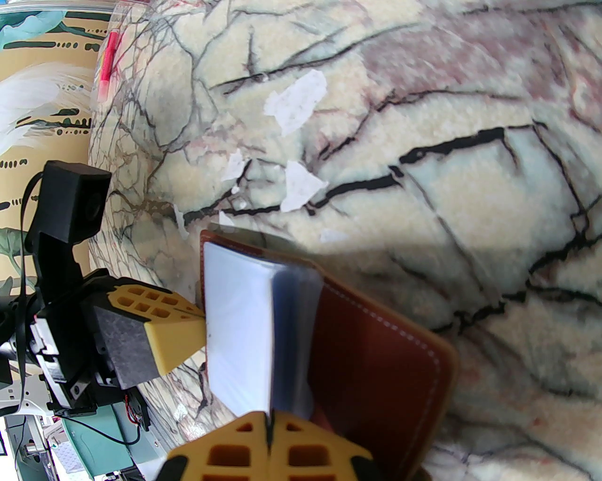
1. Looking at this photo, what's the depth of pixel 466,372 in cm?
about 7.6 cm
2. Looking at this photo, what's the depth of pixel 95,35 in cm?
about 52.3 cm
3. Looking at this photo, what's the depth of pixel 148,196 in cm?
about 25.8 cm
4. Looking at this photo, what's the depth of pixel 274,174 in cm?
about 13.4 cm
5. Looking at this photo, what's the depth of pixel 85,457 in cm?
about 58.1 cm
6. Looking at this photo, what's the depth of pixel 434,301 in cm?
about 8.5 cm
